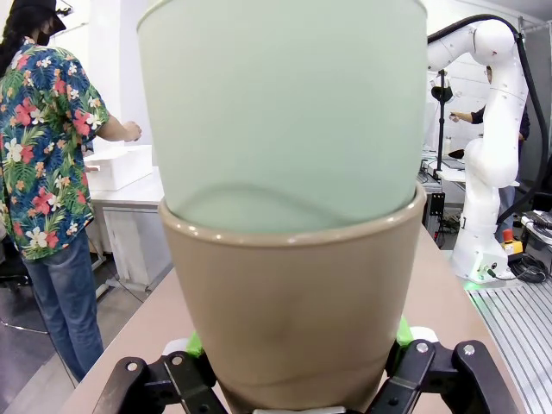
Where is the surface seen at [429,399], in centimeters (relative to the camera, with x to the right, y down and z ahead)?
(19.1, 23.5, 31.3)

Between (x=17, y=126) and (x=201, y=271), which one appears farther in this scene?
(x=17, y=126)

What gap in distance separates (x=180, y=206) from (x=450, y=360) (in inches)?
3.86

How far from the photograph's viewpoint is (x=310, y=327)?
7.6 cm

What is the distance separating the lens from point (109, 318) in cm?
178.3

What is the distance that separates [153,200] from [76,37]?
79.65 inches

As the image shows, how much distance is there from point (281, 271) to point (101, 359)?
45.8 cm

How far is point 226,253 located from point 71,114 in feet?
3.00

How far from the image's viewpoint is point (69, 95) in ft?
2.28

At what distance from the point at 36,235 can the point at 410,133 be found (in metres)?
0.98

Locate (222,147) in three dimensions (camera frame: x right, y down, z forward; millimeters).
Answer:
(-12, -14, 65)

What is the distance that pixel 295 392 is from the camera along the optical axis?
8.6 centimetres

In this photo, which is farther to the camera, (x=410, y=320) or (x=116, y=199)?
(x=116, y=199)

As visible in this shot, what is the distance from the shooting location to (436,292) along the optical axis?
533 mm

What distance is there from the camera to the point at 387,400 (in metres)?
0.07

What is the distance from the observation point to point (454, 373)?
8.0 cm

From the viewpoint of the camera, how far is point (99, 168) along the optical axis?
1.20m

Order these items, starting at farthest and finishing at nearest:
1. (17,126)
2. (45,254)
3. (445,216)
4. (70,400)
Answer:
(445,216), (45,254), (17,126), (70,400)

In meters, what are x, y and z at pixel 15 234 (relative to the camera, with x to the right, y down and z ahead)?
(-0.792, 0.061, 0.700)

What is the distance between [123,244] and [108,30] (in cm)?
145.8

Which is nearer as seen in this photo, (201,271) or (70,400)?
(201,271)

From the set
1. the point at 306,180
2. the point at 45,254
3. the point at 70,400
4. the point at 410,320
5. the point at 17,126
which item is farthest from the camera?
the point at 45,254

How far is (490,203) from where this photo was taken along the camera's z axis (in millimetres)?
726
